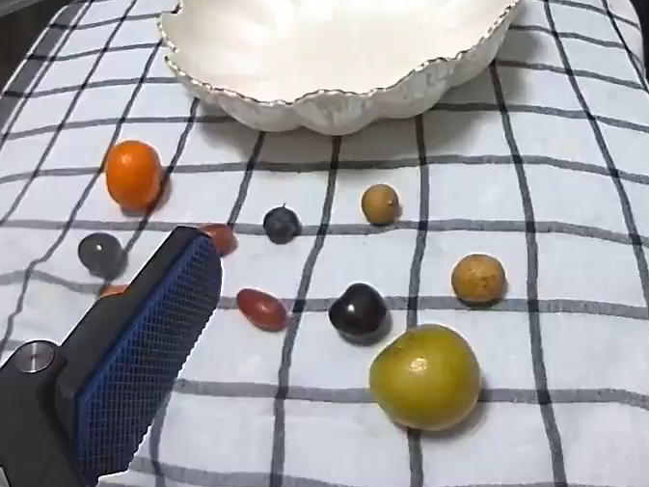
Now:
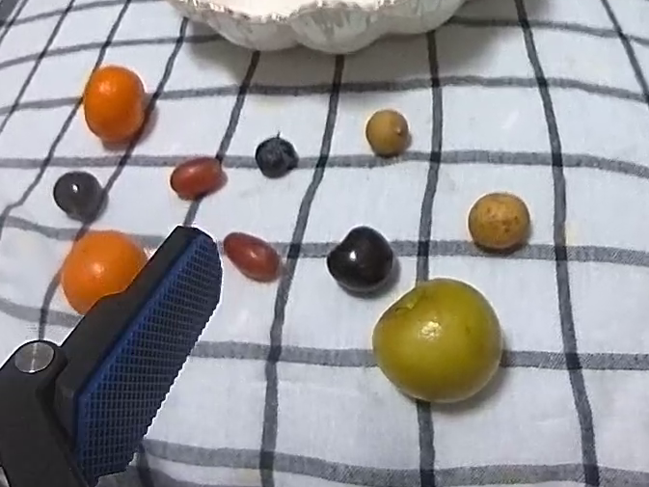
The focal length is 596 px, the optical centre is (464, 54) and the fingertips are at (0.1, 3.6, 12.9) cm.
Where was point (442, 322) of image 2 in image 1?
[428, 359]
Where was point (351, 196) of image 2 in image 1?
[349, 259]
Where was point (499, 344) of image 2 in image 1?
[478, 382]
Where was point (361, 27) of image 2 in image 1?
[357, 112]
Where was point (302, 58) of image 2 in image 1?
[304, 138]
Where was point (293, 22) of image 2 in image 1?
[297, 107]
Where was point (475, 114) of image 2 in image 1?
[459, 188]
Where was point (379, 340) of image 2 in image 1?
[374, 377]
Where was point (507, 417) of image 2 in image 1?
[487, 443]
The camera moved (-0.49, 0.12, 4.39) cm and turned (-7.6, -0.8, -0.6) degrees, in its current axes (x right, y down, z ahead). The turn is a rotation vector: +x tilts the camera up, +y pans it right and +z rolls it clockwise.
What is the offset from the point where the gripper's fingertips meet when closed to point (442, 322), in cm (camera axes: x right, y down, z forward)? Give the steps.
Same point in image 1: (428, 359)
Lens distortion: too large to triangulate
Depth by eye: about 19.4 cm
Right of the camera: about -0.8 cm
Down from the camera: about 9.4 cm
Offset = (right, down, depth) - fingertips = (-0.8, 9.4, 19.4) - (0.1, 3.6, 12.9) = (-0.9, 5.8, 6.5) cm
Between the fingers? no
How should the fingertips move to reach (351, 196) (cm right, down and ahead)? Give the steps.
Same point in image 1: (349, 259)
Lens distortion: too large to triangulate
Depth by eye: about 28.7 cm
Right of the camera: about -5.6 cm
Down from the camera: about 7.0 cm
Offset = (right, down, depth) - fingertips = (-5.6, 7.0, 28.7) - (0.1, 3.6, 12.9) = (-5.7, 3.4, 15.8) cm
Between the fingers? no
